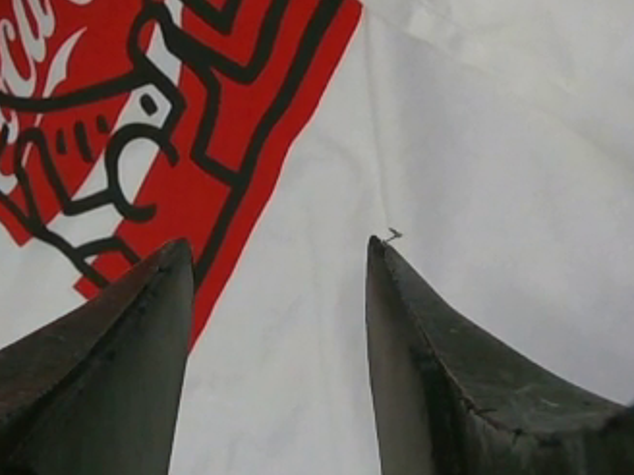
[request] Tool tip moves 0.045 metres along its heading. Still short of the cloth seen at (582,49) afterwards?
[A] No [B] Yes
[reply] [B]
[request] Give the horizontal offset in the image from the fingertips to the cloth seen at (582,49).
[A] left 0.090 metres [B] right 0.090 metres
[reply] [B]
